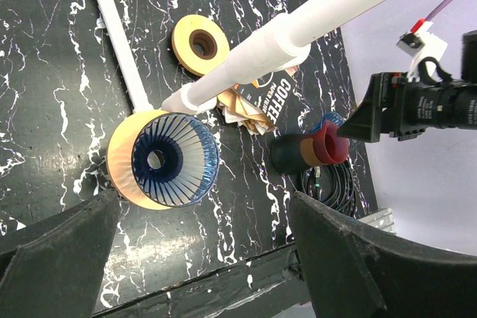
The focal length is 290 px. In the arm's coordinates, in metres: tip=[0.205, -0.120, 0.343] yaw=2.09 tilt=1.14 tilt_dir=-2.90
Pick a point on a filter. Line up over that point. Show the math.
Filter: at (164, 178)
Where the gripper would land: (91, 208)
Error right in the picture: about 0.055 m
Error up in the picture: about 0.033 m
Picture right, in the arm's axes = (cos(yaw), sin(yaw)) = (cos(2.09), sin(2.09)) = (-0.496, 0.868)
Picture up, in the arm's axes = (-sin(yaw), cos(yaw)) = (-0.868, -0.496)
Move = error right * picture right + error up * picture up = 0.055 * (-0.496, 0.868) + 0.033 * (-0.868, -0.496) = (-0.056, 0.031) m
New position = tip + move = (0.205, -0.120) + (-0.056, 0.031) = (0.149, -0.089) m
Distance to move = sqrt((-0.056)^2 + 0.031^2) = 0.064 m
Already lined up (within 0.02 m)? 0.064 >= 0.02, so no
